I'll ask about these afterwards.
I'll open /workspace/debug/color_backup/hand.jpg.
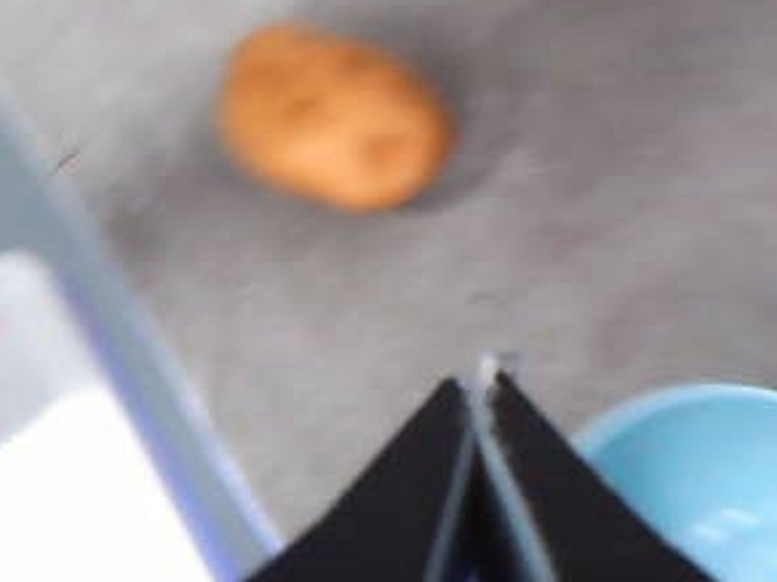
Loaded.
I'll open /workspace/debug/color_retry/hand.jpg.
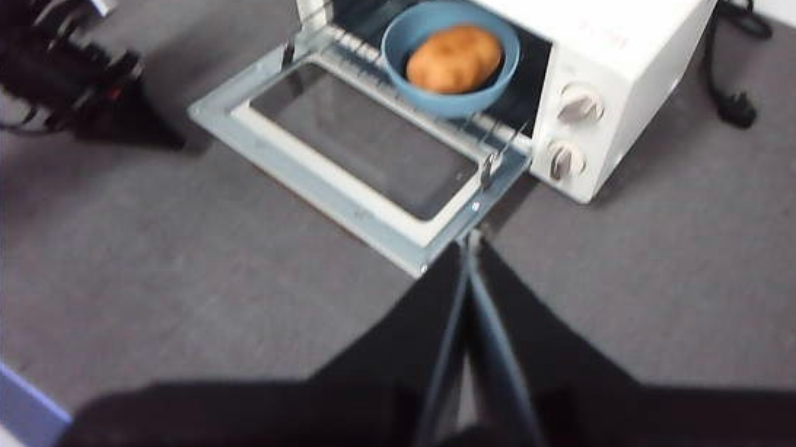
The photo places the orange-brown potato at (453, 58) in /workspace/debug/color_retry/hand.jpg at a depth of 55.2 cm.
